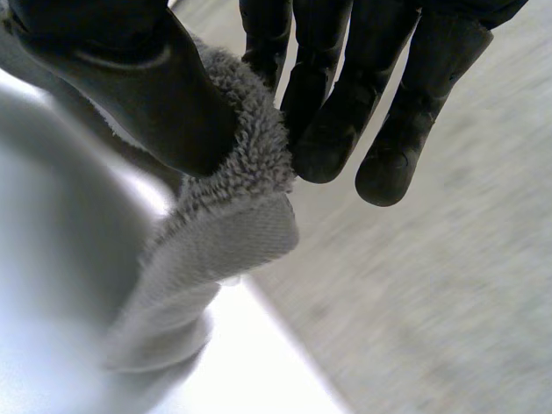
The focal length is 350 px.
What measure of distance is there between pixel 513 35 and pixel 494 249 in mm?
346

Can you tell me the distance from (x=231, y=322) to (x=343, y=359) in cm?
19.9

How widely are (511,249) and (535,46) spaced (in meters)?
0.322

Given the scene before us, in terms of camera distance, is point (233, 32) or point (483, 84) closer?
point (483, 84)

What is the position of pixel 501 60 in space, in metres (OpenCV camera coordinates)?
(0.363, -0.237, 0.553)

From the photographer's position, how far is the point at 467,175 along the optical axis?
21.50 inches

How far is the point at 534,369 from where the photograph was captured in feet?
1.559

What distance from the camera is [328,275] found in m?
0.606

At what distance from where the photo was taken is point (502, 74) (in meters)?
0.549

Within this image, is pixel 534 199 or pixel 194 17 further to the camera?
pixel 194 17

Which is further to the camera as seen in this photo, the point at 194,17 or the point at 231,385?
the point at 194,17

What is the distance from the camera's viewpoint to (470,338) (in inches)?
20.06

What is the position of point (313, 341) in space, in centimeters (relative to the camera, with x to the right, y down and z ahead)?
(6.5, 23.2, 59.6)

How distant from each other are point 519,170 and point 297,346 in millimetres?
452

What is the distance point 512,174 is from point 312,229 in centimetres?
32.4

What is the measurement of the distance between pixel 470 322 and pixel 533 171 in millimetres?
243

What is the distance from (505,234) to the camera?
0.513 m

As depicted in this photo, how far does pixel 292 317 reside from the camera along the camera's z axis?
0.618 metres

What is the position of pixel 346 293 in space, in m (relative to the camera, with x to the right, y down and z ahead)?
(0.119, 0.147, 0.589)

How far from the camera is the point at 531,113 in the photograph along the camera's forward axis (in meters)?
0.526

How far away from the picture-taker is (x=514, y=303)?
496 millimetres
